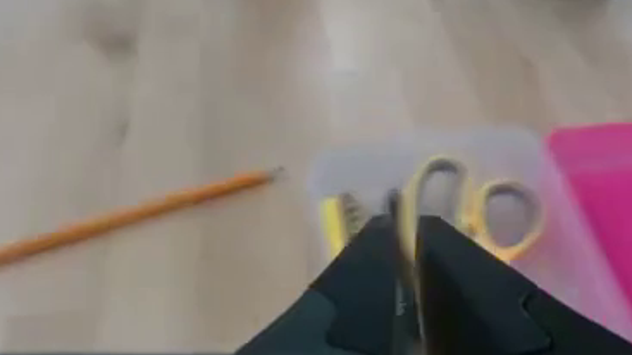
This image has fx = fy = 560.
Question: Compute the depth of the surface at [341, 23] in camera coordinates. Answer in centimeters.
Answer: 44.2 cm

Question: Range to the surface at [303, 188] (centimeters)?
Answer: 33.8 cm

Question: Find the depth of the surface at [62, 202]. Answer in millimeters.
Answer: 335 mm

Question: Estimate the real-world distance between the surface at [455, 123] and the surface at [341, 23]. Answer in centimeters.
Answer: 13.5 cm

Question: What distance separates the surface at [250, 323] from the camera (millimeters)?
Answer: 285 mm

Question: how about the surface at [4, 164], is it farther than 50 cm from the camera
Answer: nope

